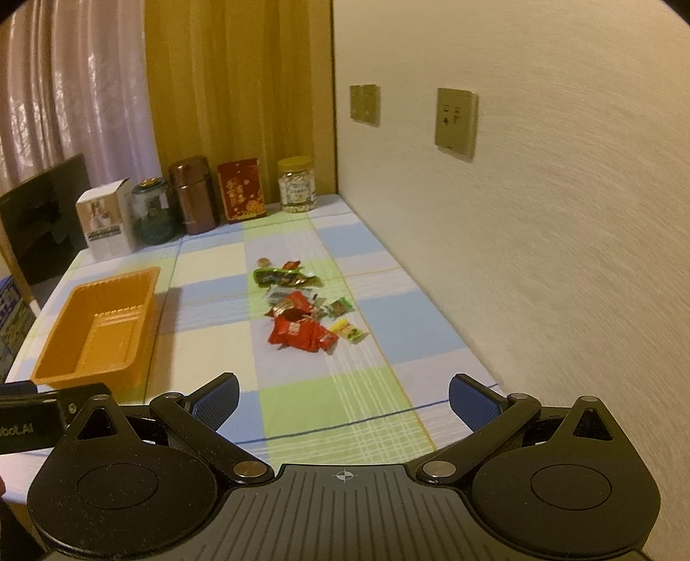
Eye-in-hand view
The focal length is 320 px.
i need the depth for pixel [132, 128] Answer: Estimated at 49.2 inches.
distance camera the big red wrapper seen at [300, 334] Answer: Estimated at 17.6 inches.
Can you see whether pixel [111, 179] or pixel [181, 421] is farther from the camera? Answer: It would be pixel [111, 179].
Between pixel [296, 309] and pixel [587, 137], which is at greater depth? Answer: Pixel [296, 309] is further away.
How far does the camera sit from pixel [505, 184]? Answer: The camera is 12.1 inches from pixel [505, 184].
